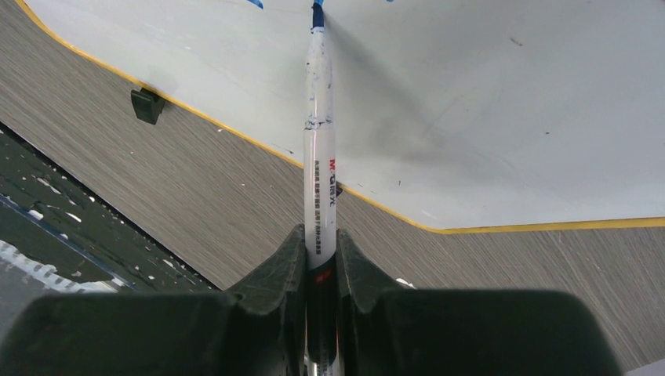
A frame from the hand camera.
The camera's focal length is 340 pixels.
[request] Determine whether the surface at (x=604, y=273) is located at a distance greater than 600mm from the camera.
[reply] no
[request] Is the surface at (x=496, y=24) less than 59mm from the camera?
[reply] no
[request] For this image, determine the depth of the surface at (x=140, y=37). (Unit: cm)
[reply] about 15.6cm
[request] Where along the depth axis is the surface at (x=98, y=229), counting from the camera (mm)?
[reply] about 312mm
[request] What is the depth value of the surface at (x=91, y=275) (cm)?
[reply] about 33.5cm
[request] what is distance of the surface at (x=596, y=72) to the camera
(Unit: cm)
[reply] about 7.9cm
